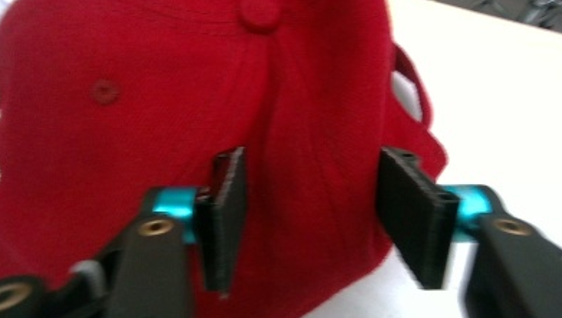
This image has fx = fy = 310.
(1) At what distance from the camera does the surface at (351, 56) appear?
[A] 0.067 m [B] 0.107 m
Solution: B
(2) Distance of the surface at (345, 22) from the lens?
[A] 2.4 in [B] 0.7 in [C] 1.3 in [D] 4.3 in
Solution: D
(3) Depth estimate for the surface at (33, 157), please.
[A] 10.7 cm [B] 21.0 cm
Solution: A
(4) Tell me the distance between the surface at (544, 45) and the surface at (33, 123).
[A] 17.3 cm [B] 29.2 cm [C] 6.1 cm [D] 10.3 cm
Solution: B
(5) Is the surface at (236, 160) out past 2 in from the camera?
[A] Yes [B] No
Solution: A
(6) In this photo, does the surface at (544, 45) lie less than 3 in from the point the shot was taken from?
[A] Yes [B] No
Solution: B
